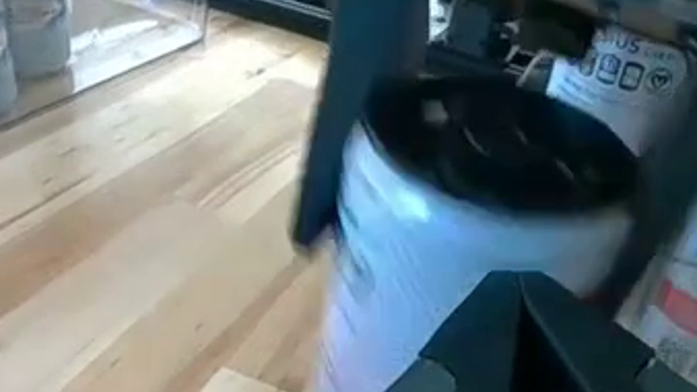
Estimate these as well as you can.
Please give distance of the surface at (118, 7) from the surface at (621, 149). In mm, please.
425 mm
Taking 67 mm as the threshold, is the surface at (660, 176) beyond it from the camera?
yes
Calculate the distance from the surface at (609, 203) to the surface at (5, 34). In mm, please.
381 mm
